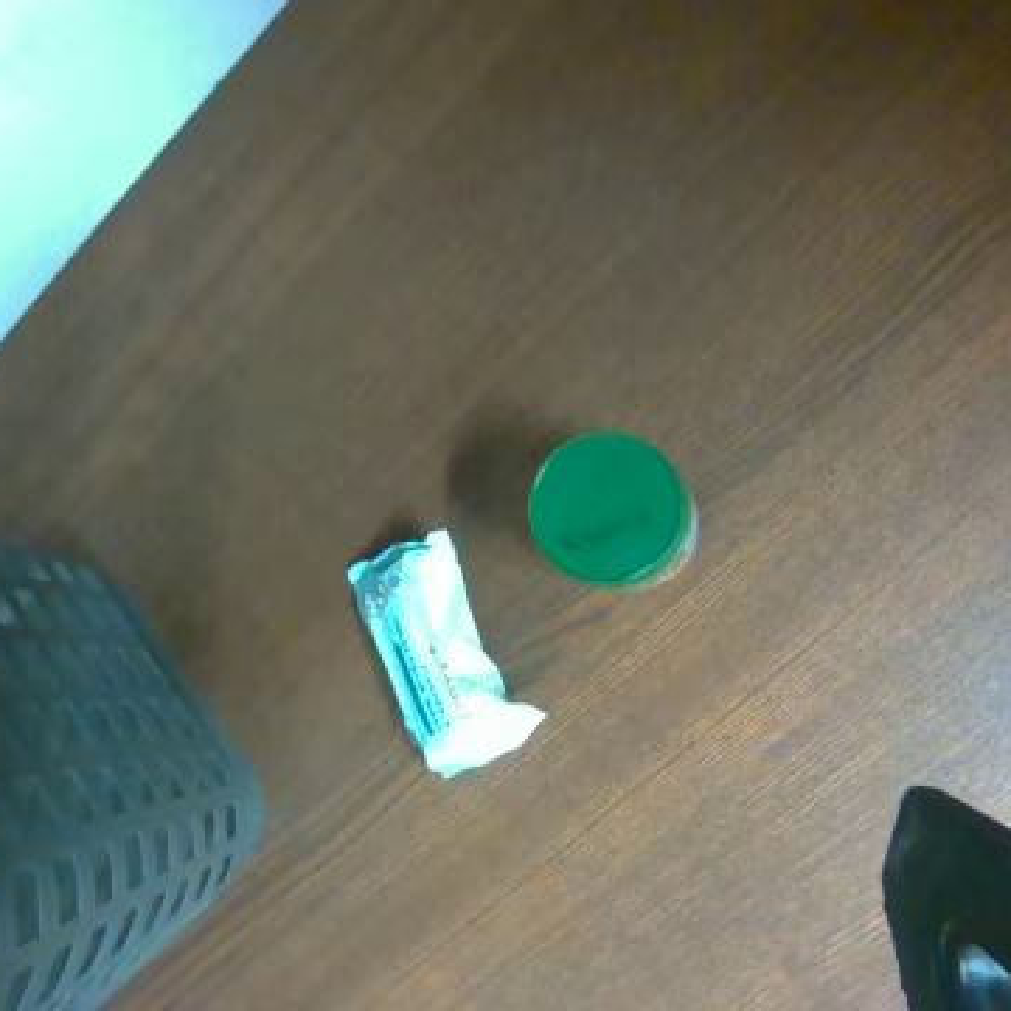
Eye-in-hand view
What's the camera's distance to the green-lidded jar, in centimeters?
Answer:
Roughly 39.0 cm.
Before I do anything, I need to know how wide the green-lidded jar is. (Unit: centimeters)
Answer:
I'd put it at 7.0 cm.
